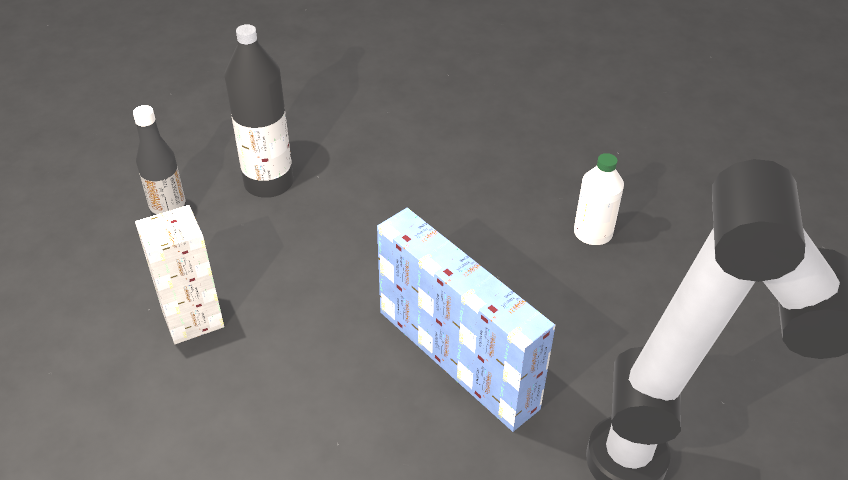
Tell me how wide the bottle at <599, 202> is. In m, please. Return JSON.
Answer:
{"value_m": 0.06}
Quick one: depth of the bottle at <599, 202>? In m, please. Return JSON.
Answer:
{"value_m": 1.46}
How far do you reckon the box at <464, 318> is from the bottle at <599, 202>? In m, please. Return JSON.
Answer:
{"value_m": 0.37}
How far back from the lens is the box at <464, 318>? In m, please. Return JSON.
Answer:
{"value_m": 1.23}
